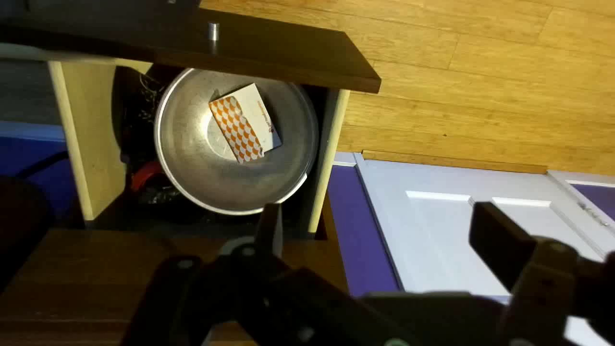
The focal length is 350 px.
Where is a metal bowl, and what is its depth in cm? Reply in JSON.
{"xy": [283, 178], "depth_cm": 47.3}
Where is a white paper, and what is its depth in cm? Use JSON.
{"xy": [259, 117], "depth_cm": 48.2}
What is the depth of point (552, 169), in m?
1.712
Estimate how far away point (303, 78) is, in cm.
34.6
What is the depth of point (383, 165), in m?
1.551
